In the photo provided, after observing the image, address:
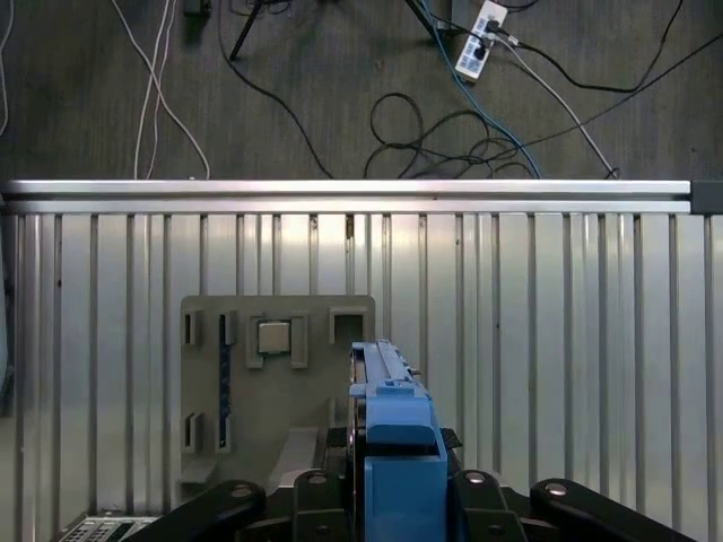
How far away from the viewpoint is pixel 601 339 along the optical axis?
1.615ft

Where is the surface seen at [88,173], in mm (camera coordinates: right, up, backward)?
(-813, 309, -1337)

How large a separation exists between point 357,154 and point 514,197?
911 mm

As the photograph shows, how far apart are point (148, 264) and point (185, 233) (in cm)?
5.4

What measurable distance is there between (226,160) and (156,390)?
3.256 feet

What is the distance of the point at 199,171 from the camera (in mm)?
1340

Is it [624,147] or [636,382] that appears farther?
[624,147]

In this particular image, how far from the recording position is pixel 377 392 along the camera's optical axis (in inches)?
5.38

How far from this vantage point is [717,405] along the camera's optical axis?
49.1cm

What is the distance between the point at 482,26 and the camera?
4.323 feet

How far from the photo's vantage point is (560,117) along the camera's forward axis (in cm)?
135.7

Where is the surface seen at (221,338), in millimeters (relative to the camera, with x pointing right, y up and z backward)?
(-139, -63, -455)

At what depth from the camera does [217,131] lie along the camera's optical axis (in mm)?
1342

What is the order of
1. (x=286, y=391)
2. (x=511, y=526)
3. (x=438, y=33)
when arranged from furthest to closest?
(x=438, y=33)
(x=286, y=391)
(x=511, y=526)

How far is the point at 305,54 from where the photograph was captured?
4.413 ft

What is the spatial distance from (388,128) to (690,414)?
1.081m

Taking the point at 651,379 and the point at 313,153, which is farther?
the point at 313,153

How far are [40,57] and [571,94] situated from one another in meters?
1.622

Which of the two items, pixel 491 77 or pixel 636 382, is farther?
pixel 491 77

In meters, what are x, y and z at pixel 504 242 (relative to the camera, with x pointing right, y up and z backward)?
(0.160, 0.037, -0.493)

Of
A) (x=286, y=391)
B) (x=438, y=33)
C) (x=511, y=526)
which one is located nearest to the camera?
(x=511, y=526)

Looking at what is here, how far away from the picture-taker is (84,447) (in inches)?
18.98

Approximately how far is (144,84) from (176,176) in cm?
30.2
